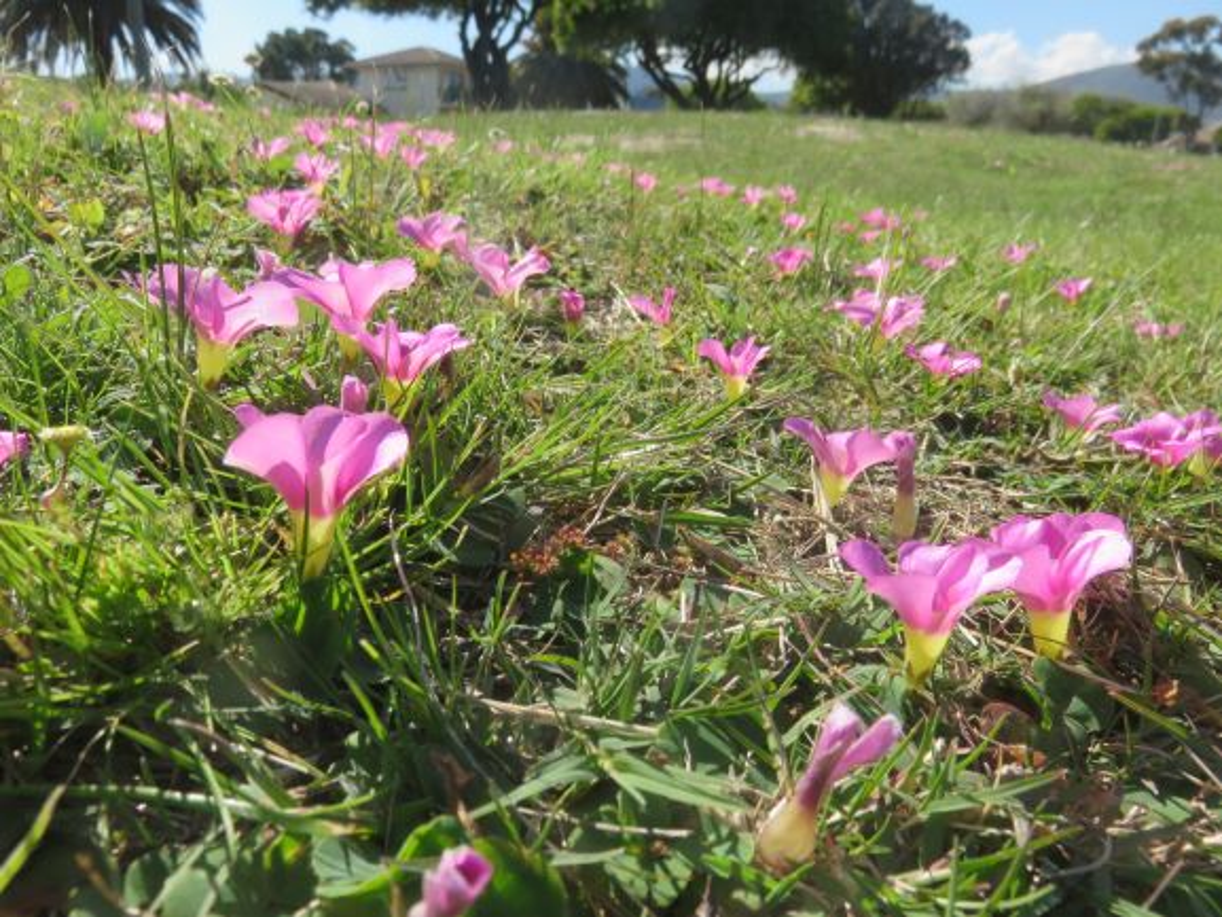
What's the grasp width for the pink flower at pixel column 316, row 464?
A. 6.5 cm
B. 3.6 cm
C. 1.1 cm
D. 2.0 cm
B.
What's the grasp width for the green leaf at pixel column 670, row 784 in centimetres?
0.6 cm
